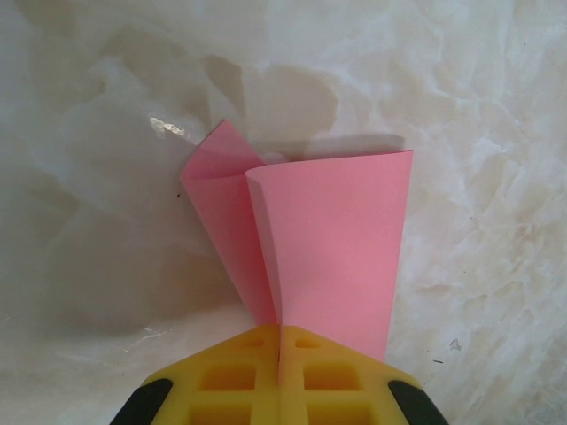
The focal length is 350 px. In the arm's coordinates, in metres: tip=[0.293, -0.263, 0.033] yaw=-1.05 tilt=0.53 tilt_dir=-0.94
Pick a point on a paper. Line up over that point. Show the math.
Paper: pixel (317, 225)
Spot straight below the gripper: (250, 304)
Error right in the picture ≈ 0.023 m
Error up in the picture ≈ 0.024 m
Picture right, in the arm's axes = (cos(yaw), sin(yaw)) = (cos(-1.05), sin(-1.05)) = (0.498, -0.867)
Picture up, in the arm's axes = (-sin(yaw), cos(yaw)) = (0.867, 0.498)
Move = error right × picture right + error up × picture up = 0.023 × (0.498, -0.867) + 0.024 × (0.867, 0.498) = (0.032, -0.008) m
New position = tip + move = (0.293, -0.263) + (0.032, -0.008) = (0.325, -0.271) m
Length of the move = √(0.032² + (-0.008)²) = 0.033 m
Lined up to begin with (within 0.02 m)? 0.033 ≥ 0.02, so no
